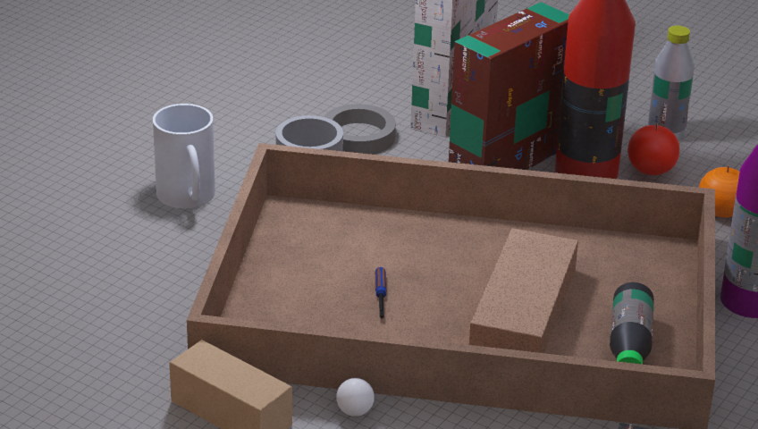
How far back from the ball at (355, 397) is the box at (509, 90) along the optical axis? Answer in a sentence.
The front-to-back separation from the ball at (355, 397) back to the box at (509, 90) is 1.2 ft.
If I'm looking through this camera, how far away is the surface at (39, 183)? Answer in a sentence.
Relative to the camera, the surface at (39, 183) sits at a depth of 8.1 ft.
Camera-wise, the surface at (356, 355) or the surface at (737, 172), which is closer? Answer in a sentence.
In this photo, of the surface at (356, 355) and the surface at (737, 172), the one closer to the camera is the surface at (356, 355).
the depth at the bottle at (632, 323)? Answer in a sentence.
The estimated depth of the bottle at (632, 323) from the camera is 7.0 ft.
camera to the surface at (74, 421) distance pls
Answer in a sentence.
The distance between the lens and the surface at (74, 421) is 6.7 ft.
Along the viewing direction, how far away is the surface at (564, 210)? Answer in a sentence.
The estimated depth of the surface at (564, 210) from the camera is 7.8 ft.
